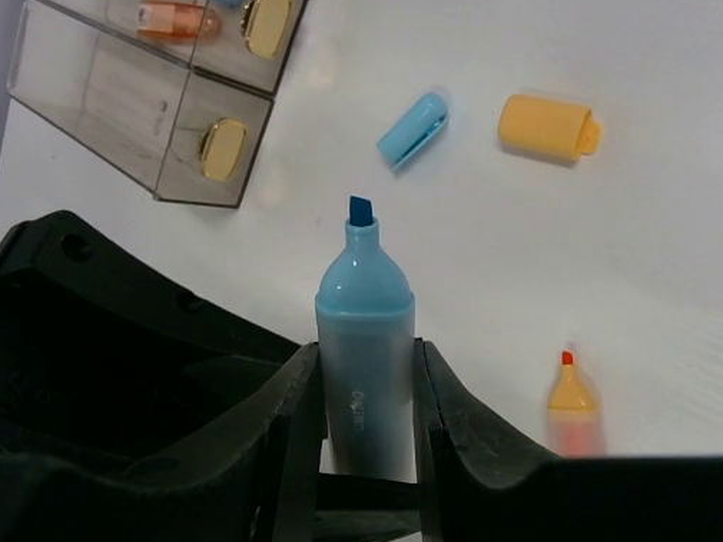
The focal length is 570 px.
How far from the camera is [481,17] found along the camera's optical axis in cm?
29.0

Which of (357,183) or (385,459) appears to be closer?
(385,459)

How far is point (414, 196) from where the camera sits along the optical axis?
1.023ft

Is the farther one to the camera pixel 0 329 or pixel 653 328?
pixel 653 328

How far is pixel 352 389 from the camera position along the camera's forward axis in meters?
0.135

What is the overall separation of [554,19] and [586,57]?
26 millimetres

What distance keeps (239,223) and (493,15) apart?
0.683ft

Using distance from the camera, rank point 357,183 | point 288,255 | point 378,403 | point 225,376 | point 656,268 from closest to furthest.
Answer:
point 378,403
point 225,376
point 656,268
point 357,183
point 288,255

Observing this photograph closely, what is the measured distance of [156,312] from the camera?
0.154 meters

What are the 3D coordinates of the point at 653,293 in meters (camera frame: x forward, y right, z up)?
(0.241, 0.128, -0.010)

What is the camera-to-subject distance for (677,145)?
0.775 feet

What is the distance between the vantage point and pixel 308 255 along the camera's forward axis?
35.6 centimetres

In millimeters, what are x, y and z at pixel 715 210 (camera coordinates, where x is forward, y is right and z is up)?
(227, 147, 25)

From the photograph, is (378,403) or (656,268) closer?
(378,403)

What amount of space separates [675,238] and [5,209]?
615 millimetres

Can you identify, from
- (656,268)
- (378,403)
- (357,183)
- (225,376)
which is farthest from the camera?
(357,183)

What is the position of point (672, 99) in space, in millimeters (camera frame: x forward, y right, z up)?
(238, 134, 74)

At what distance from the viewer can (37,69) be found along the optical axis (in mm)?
472

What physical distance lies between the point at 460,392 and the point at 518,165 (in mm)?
198

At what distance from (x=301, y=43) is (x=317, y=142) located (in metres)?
0.066

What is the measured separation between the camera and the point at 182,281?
0.427 meters

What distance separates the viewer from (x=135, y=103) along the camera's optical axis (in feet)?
1.514

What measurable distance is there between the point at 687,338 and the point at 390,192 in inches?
6.62
